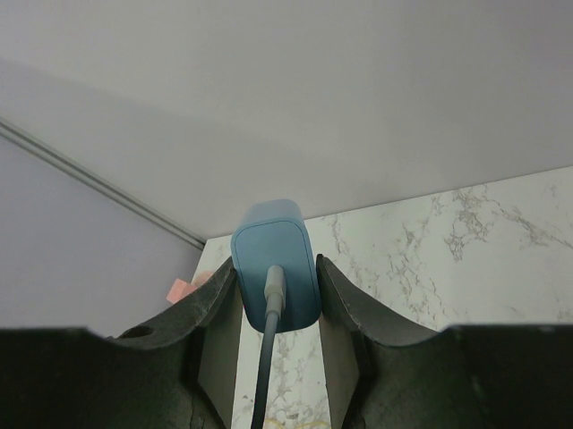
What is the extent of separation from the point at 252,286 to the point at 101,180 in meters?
0.905

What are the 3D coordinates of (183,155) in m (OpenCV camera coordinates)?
(-0.209, -0.123, 0.725)

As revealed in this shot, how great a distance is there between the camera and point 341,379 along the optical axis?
0.281 feet

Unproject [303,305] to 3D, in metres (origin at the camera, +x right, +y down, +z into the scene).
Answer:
(0.007, 0.033, 0.129)

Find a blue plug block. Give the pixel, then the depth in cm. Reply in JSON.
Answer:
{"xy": [273, 249], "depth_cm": 12.6}

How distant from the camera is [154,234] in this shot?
3.317 ft

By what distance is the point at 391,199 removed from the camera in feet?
2.246

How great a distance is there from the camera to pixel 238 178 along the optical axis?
2.462 ft

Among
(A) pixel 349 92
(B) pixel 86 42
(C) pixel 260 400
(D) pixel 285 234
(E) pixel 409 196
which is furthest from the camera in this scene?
(E) pixel 409 196

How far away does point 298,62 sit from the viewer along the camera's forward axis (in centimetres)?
46.6

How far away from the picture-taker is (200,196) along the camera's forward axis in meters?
0.859

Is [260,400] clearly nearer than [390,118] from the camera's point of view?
Yes

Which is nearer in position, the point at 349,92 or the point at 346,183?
the point at 349,92

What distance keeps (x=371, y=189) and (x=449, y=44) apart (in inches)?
12.20

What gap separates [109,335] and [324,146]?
0.722m

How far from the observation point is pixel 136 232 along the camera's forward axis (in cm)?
97.2

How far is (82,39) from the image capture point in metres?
0.522

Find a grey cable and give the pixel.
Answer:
(266,375)

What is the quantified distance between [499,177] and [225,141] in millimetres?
473
